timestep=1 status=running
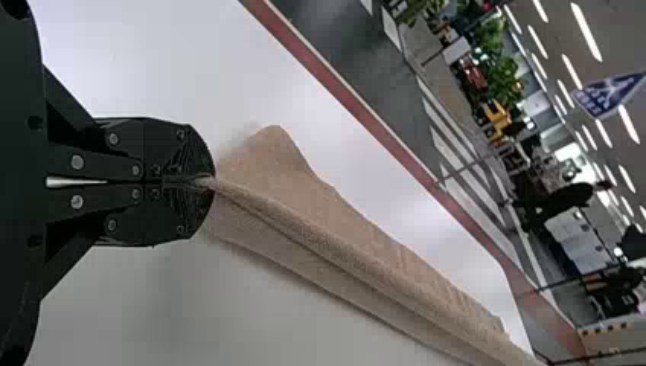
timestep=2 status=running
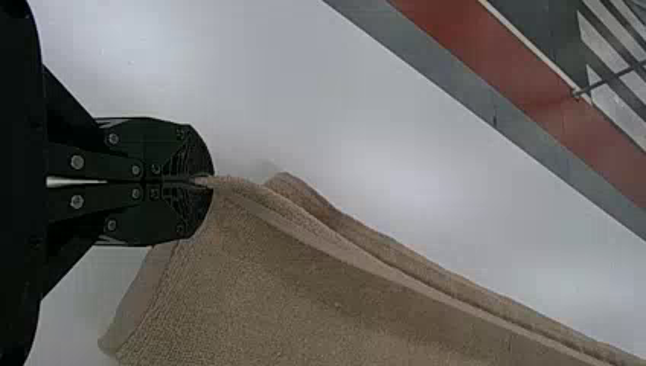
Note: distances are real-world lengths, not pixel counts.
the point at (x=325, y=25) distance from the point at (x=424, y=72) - 167.4 centimeters
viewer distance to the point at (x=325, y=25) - 40.4 centimeters
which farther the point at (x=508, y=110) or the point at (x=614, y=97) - the point at (x=614, y=97)
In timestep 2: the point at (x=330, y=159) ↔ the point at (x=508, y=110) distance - 231.5 centimeters
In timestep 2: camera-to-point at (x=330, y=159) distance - 34.6 centimeters
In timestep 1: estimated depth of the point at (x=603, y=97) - 282.2 centimeters
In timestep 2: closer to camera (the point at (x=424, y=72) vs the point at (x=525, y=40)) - the point at (x=424, y=72)
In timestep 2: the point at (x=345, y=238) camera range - 30.3 centimeters
